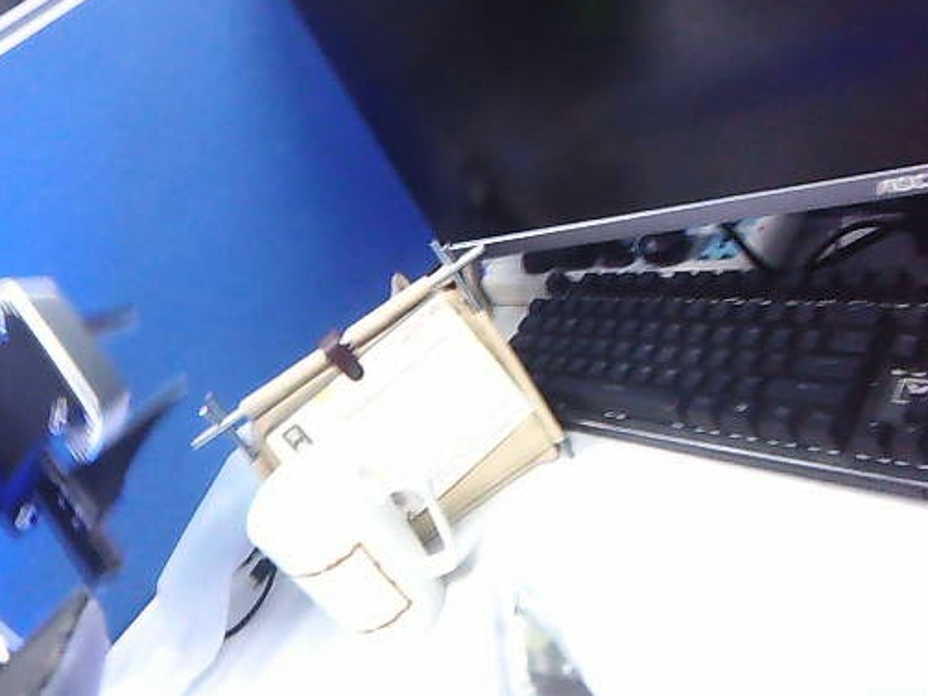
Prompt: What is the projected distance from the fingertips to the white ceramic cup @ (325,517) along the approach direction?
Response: Around 28.6 cm.

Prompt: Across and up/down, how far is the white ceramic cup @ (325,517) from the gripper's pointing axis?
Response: Left 2.7 cm / down 30.5 cm.

